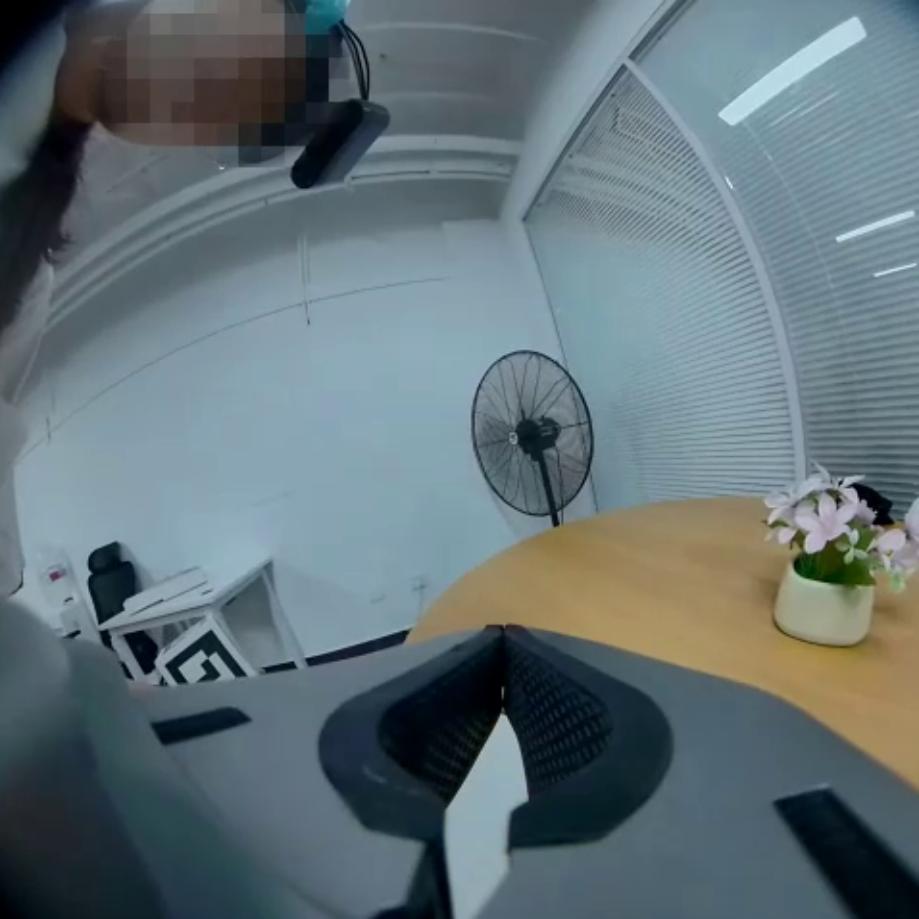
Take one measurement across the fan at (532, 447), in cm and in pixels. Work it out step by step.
Actual span ≈ 80.9 cm
Edge pixels: (532, 352), (532, 514)
Span in the image = 514 − 352 = 162 px
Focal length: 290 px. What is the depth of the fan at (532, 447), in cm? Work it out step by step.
Depth = focal length × actual span / span in the image = 290 × 80.9 / 162 = 144.8 cm
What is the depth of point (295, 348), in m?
1.41
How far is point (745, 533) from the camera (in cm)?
50.9
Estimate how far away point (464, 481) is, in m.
1.70
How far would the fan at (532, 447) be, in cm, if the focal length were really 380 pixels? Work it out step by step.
Depth = focal length × actual span / span in the image = 380 × 80.9 / 162 = 189.8 cm
